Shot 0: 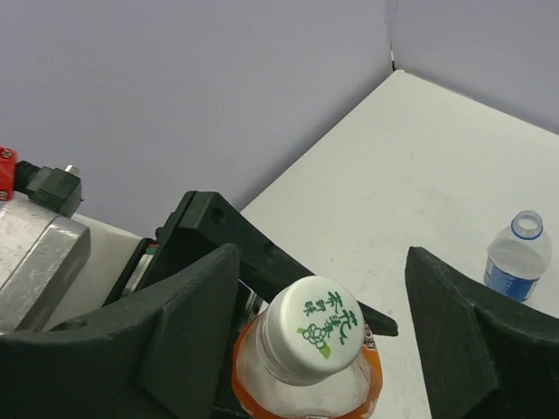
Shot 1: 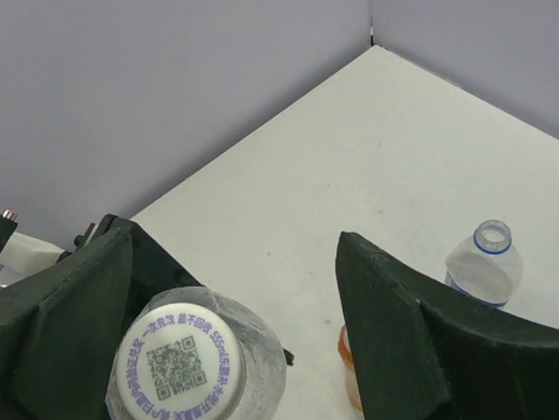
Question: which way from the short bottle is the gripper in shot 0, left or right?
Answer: left

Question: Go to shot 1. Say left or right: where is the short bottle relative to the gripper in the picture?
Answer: right

